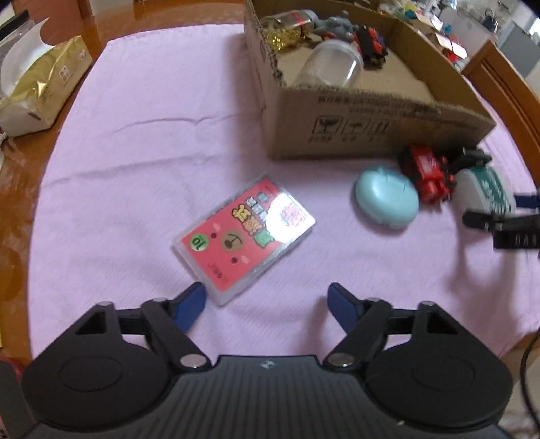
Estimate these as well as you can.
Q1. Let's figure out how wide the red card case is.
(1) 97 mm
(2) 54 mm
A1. 2

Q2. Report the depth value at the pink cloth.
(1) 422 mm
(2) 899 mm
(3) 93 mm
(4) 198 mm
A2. 4

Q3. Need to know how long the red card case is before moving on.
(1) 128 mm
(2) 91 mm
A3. 2

